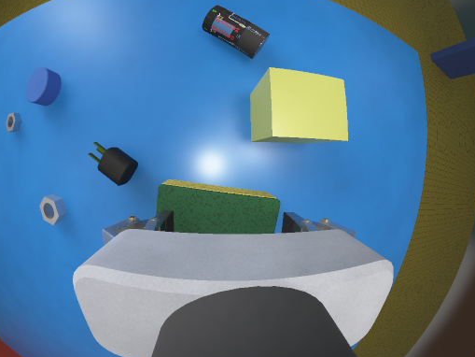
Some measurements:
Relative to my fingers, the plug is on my left.
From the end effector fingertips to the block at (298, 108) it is 10.2 cm.
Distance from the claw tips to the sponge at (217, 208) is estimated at 1.8 cm.
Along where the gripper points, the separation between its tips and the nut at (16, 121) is 2.6 cm.
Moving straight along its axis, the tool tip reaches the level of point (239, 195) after 1.1 cm.
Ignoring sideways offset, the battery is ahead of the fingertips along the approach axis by 1.6 cm.
